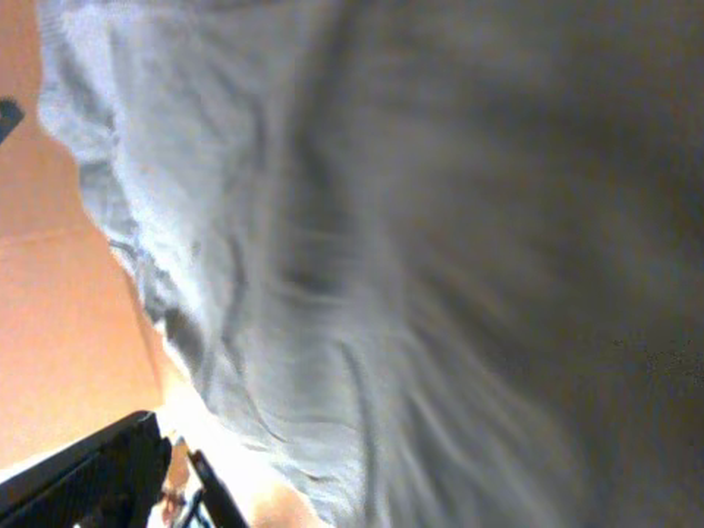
**Give me the depth of the point at column 478, row 307. Measure in cm. Leave out the unit.**
12.0

**From where the camera stands, is the point at column 660, row 178 or the point at column 562, row 370 closer?**
point at column 660, row 178

**Kindly provide the distance between the point at column 478, row 307 and the point at column 690, row 279. Measure in cm. Leave out the unit.**
5.2

**Quick one: the point at column 690, row 279 or the point at column 530, row 242, which is farther out from the camera?**
point at column 530, row 242

**which one is more distant the point at column 30, row 424 or the point at column 603, row 122**
point at column 30, row 424

**what is distance between the point at column 603, row 122 and the point at column 660, row 178
Measure in cm. Leave out the unit.**
1.4

**Distance, the point at column 562, row 370 to the point at column 30, row 424? Measure in cm. Leave out the unit.**
108.1

